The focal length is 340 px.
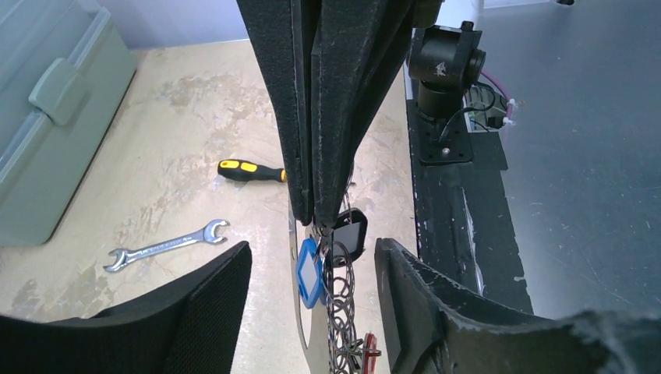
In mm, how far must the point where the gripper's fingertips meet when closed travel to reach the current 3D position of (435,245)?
287

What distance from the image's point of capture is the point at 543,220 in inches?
15.58

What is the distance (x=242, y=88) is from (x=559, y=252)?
1.790 ft

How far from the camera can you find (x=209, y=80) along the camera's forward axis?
0.630m

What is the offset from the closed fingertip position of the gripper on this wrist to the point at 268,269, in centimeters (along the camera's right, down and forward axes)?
(-7.6, 7.5, 26.8)

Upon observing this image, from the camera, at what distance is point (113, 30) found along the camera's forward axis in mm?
603

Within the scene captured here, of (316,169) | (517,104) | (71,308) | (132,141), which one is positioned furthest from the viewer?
(132,141)

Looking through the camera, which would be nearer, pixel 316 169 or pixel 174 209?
pixel 316 169

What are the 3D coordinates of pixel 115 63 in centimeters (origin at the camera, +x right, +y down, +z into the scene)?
(-40.5, -23.3, 61.0)

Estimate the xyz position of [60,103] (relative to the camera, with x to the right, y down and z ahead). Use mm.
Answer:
(-400, -126, 481)

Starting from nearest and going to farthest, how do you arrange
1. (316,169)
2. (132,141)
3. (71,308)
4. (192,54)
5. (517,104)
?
(316,169), (71,308), (517,104), (132,141), (192,54)

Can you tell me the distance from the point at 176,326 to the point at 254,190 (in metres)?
0.424

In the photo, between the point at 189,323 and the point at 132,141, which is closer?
the point at 189,323

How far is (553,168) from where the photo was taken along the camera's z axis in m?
0.430

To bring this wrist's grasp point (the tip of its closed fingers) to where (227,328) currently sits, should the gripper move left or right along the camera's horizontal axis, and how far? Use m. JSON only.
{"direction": "left", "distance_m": 0.025}

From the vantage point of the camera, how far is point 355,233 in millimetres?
123

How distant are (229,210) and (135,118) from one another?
0.297 meters

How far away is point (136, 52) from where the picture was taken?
715 mm

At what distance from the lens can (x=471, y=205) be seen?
1.376 ft

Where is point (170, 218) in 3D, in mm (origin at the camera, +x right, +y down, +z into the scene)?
(-237, 41, 477)

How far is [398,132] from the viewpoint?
504 mm

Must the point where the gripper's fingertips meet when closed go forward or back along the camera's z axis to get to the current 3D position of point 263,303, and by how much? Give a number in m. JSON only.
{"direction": "forward", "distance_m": 0.246}

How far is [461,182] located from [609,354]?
1.414 feet

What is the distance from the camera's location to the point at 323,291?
131 mm

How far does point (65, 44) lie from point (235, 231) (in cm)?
40.4

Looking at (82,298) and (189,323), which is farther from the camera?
(82,298)
